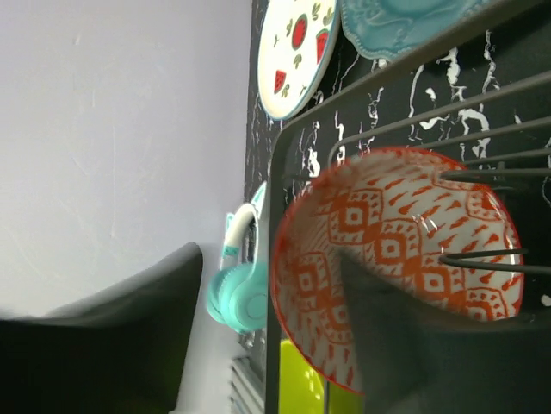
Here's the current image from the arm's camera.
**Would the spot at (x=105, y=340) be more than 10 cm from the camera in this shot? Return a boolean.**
False

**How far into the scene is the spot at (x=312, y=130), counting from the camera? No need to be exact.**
39 cm

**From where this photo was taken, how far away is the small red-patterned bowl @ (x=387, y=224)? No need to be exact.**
19 cm

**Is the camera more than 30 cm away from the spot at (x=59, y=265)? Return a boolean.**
True

